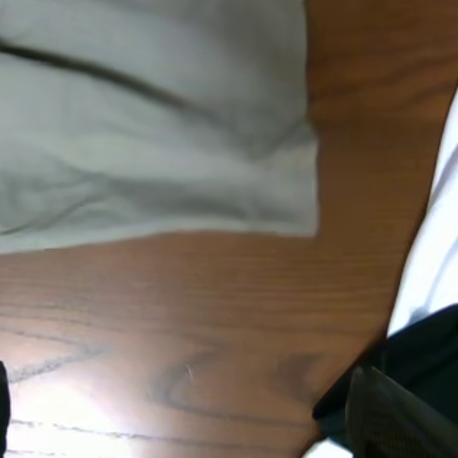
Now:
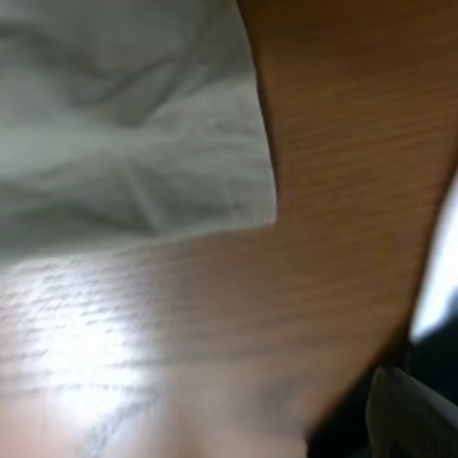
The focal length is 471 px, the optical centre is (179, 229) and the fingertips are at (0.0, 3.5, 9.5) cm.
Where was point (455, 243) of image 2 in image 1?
[415, 277]
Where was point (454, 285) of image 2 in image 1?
[414, 304]
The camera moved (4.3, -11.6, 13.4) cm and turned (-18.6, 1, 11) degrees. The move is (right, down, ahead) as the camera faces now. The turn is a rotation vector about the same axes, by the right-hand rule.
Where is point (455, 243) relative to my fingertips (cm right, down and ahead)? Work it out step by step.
Match in image 1: (415, 277)
Lens distortion: small
Corrected for the turn = (415, 277) rotated by (18.6, -1, -11) degrees = (403, 76)
Parallax in y = 76 - 243 = -167 px
Pixels from centre = 76 - 229 = -153 px
Depth = (focal length * move down - pixels from centre * move ahead) / parallax = (471 * (-11.6) - (-153) * 13.4) / (-167) = (-5463.6 - (-2050.2)) / (-167) = -3413.4 / (-167) = 20.4 cm
Right of the camera = (x - centre x) * depth / focal length = (455 - 179) * 20.4 / 471 = 12.0 cm
Down from the camera = (y - centre y) * depth / focal length = (243 - 229) * 20.4 / 471 = 0.6 cm
Offset = (right, down, depth) - fingertips = (12.0, 0.6, 20.4) - (0.0, 3.5, 9.5) = (12.0, -2.9, 10.9) cm
Between the fingers? no
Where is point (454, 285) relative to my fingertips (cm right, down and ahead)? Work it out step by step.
Match in image 1: (414, 304)
Lens distortion: small
Corrected for the turn = (414, 304) rotated by (18.6, -1, -11) degrees = (403, 104)
Parallax in y = 104 - 285 = -181 px
Pixels from centre = 104 - 229 = -125 px
Depth = (focal length * move down - pixels from centre * move ahead) / parallax = (471 * (-11.6) - (-125) * 13.4) / (-181) = (-5463.6 - (-1675)) / (-181) = -3788.6 / (-181) = 20.9 cm
Right of the camera = (x - centre x) * depth / focal length = (454 - 179) * 20.9 / 471 = 12.2 cm
Down from the camera = (y - centre y) * depth / focal length = (285 - 229) * 20.9 / 471 = 2.5 cm
Offset = (right, down, depth) - fingertips = (12.2, 2.5, 20.9) - (0.0, 3.5, 9.5) = (12.2, -1.0, 11.4) cm
Between the fingers? no
